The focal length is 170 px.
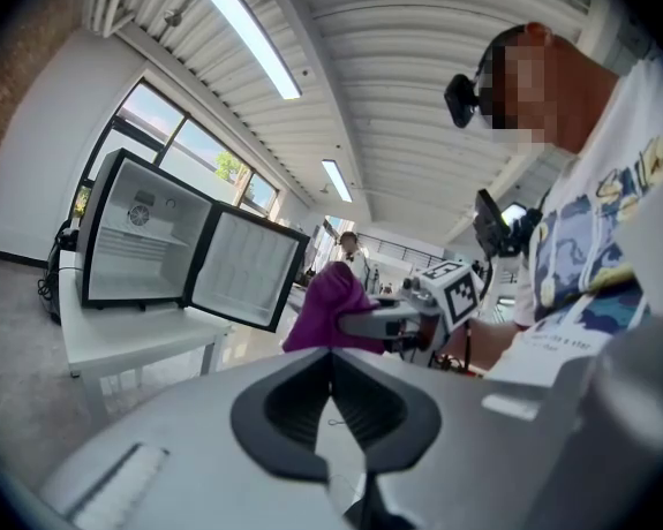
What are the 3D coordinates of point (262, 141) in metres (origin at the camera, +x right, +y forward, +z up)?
(-1.175, 2.486, 2.136)

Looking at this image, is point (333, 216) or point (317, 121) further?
point (333, 216)

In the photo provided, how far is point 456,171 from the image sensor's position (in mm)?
1733

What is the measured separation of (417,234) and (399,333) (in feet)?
13.36

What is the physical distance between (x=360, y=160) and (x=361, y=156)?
2.94 inches

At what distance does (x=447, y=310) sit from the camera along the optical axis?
0.597 ft

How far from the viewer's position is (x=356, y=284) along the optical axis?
0.19 metres

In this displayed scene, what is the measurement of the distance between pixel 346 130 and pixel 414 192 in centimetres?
157.8

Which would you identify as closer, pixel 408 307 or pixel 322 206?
pixel 408 307

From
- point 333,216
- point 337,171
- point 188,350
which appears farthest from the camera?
point 333,216

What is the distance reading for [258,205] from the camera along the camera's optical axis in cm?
350.2

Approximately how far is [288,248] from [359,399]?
24.59 inches

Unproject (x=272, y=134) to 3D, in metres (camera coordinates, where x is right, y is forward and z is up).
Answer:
(-0.906, 2.251, 2.049)

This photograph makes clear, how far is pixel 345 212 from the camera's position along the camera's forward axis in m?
4.16

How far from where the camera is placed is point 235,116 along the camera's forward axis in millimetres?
1930

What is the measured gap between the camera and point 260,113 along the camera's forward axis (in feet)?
5.99

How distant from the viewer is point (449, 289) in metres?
0.18

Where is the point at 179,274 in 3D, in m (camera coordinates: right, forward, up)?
(-0.597, 0.547, -0.037)

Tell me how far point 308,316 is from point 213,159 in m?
3.37

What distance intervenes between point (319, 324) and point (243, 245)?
538 millimetres

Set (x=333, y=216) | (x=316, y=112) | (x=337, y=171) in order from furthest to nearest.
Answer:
(x=333, y=216) → (x=337, y=171) → (x=316, y=112)

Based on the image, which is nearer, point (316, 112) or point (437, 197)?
point (316, 112)

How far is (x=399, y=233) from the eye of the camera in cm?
383.2
